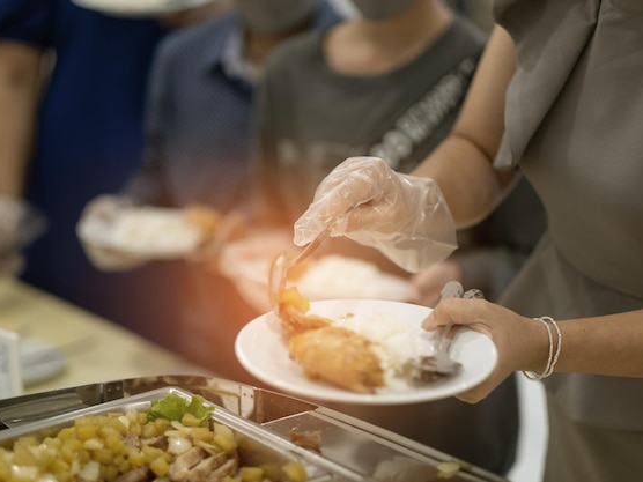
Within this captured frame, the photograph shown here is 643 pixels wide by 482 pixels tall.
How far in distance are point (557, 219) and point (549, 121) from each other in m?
0.17

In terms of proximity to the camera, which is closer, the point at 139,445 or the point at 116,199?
the point at 139,445

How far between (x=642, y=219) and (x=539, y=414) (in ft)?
5.03

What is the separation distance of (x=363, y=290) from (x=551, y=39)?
2.52 ft

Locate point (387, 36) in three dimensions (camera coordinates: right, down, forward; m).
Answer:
(0.17, -0.52, 2.07)

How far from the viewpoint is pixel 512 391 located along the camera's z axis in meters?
2.07

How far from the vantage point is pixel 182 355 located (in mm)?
3308

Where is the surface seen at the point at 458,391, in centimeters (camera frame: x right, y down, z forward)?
(15, 16, 88)

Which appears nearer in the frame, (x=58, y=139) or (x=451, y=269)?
(x=451, y=269)

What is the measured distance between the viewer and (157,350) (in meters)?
2.24

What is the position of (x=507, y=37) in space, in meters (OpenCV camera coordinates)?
(0.32, -0.36, 1.41)

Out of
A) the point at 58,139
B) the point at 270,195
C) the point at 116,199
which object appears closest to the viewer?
the point at 270,195

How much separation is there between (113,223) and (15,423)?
1.58m

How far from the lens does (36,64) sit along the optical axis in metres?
3.32

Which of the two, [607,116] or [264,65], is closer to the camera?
[607,116]

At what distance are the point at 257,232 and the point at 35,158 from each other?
154 centimetres

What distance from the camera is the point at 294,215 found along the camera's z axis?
7.26ft

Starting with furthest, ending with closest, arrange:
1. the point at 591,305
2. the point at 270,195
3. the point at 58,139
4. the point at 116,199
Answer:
the point at 58,139 > the point at 116,199 > the point at 270,195 > the point at 591,305

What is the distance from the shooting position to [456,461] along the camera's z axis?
97 cm

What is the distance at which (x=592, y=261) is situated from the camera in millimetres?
1320

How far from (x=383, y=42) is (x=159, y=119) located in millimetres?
1082

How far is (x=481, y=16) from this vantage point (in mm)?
3318

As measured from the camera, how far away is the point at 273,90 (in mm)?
2296
